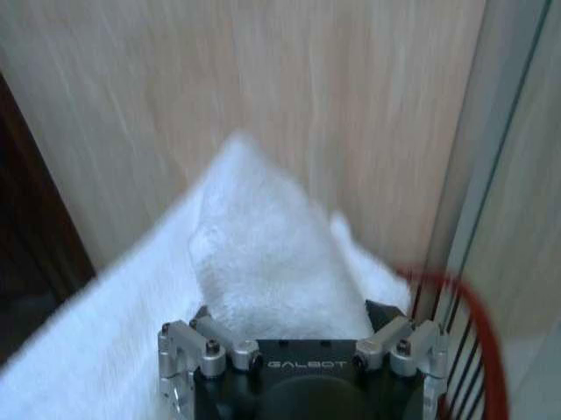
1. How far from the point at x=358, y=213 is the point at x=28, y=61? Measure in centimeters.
37.2 cm
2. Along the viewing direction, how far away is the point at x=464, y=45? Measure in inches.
10.8 in
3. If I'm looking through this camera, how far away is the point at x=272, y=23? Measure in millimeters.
266 mm
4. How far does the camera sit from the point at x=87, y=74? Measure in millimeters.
279 mm
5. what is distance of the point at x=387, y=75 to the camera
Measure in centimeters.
29.0 cm
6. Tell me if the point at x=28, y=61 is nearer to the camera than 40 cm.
yes
